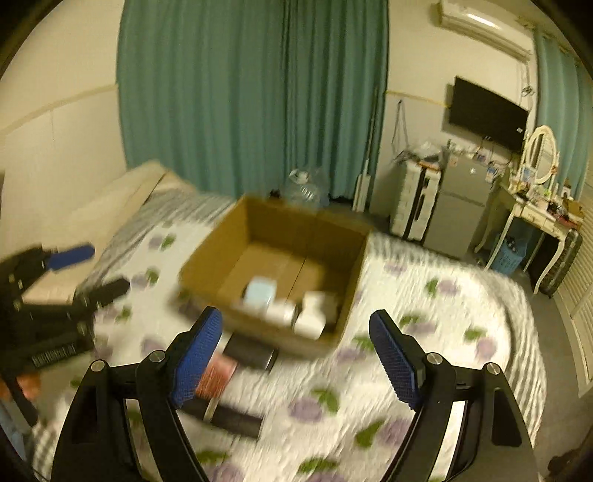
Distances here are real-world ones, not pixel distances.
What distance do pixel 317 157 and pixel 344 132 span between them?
0.372 m

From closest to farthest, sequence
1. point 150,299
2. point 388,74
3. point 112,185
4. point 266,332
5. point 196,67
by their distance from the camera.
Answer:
1. point 266,332
2. point 150,299
3. point 112,185
4. point 196,67
5. point 388,74

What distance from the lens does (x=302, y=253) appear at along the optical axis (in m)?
0.428

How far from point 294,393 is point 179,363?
0.249 meters

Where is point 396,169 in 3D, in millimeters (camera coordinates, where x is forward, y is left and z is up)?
(1777, -878, 689)

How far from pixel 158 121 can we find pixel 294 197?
1039 millimetres

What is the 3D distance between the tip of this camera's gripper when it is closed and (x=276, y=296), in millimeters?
253

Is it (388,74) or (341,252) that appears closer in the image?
(341,252)

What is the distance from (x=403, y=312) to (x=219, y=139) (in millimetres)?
1460

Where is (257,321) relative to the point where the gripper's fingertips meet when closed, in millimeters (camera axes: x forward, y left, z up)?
(122, 45, -47)

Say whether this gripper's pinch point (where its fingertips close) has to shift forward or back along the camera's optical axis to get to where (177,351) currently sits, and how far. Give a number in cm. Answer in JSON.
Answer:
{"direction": "back", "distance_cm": 5.4}

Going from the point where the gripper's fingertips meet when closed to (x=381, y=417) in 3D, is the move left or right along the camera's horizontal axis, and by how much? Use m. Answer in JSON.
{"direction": "right", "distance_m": 0.103}

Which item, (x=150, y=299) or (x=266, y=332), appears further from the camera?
(x=150, y=299)

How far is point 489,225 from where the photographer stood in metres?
1.451

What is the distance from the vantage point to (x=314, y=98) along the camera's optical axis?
1776 millimetres

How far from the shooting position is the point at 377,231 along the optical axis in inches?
72.69

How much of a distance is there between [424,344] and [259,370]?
23.8cm

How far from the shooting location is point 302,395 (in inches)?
10.09

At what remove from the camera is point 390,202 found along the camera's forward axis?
6.452 ft

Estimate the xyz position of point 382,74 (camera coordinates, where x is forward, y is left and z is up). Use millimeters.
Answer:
(1396, -719, 1454)

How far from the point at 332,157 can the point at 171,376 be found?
86.80 inches

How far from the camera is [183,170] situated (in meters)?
1.193

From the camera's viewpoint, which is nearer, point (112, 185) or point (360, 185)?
point (112, 185)

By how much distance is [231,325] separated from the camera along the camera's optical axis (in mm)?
298

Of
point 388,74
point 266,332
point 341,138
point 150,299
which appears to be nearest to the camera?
point 266,332

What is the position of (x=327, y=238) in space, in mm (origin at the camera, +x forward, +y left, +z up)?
(378, -52, 16)

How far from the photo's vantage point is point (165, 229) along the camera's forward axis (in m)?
0.479
